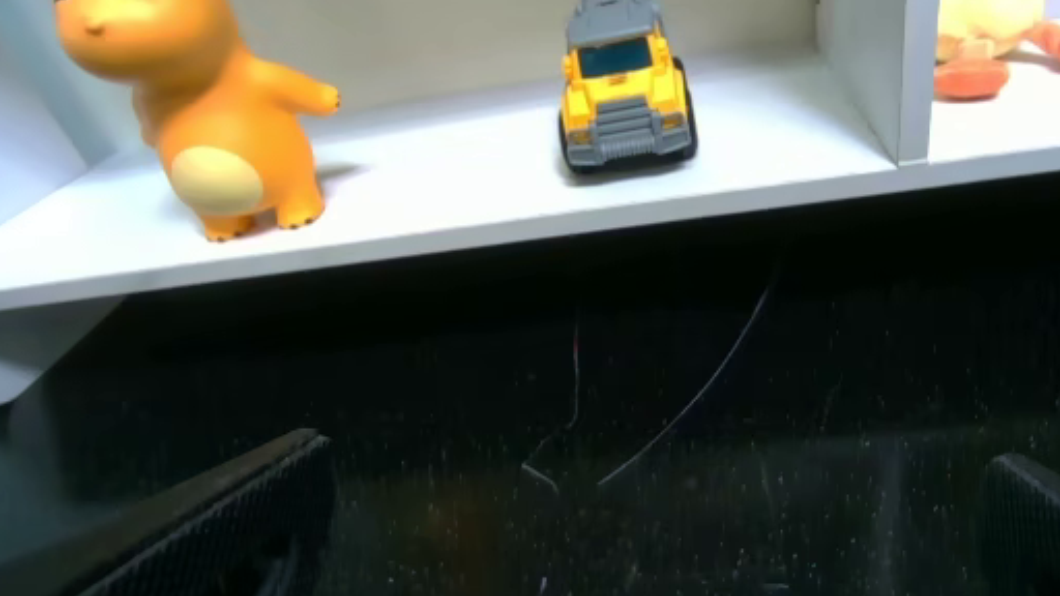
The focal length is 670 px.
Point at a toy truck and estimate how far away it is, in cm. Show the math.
Location: (626, 79)
Edges: (564, 82), (681, 67)
Span in pixels = sqrt((681 - 564)^2 + (82 - 67)^2) = 118 px
Physical span ≈ 5.5 cm
Depth = focal length * physical span / span in pixels = 670 * 5.5 / 118 = 31.2 cm
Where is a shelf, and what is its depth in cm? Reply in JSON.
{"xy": [854, 30], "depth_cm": 32.9}
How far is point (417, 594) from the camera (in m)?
0.26
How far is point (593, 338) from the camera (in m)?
0.37
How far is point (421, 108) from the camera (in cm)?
45.9
